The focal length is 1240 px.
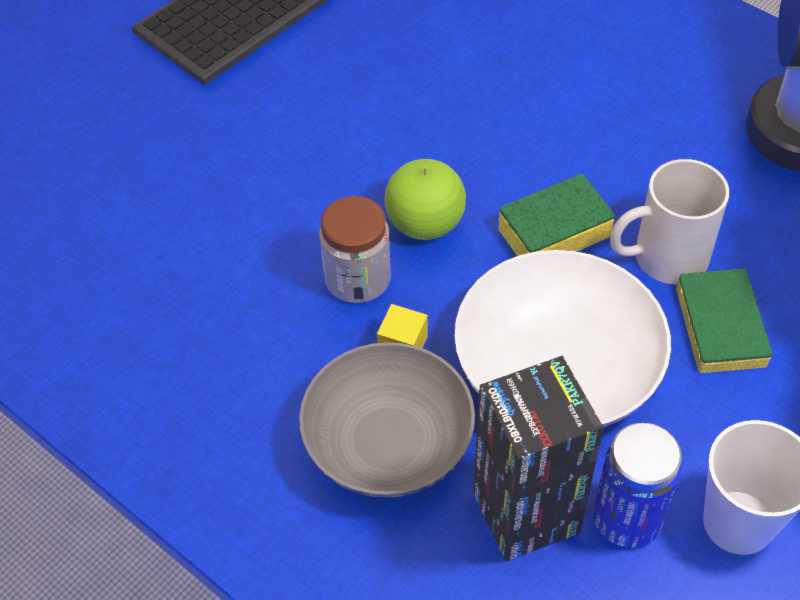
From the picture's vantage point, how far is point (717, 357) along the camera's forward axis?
116.8cm

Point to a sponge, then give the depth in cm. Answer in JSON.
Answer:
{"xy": [723, 321], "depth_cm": 119.1}

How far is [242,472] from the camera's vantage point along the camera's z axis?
3.722ft

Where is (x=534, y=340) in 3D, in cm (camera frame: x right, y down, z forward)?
(13.1, 3.9, 120.7)

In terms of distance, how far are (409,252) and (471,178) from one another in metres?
0.120

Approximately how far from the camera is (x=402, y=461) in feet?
3.717

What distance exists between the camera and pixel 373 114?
139.4cm

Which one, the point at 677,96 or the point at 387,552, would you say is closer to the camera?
the point at 387,552

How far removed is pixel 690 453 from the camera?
1.136m

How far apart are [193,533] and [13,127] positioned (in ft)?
1.826

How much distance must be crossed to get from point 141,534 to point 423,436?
1.067 metres

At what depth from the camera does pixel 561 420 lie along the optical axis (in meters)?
0.945

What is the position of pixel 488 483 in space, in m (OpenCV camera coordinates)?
(0.074, 0.154, 1.045)

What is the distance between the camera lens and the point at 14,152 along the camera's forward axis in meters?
1.372

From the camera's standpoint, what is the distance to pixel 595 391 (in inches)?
46.12

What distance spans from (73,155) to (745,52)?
0.773m

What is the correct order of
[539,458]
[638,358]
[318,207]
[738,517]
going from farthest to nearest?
[318,207] → [638,358] → [738,517] → [539,458]

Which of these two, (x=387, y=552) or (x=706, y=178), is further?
(x=706, y=178)
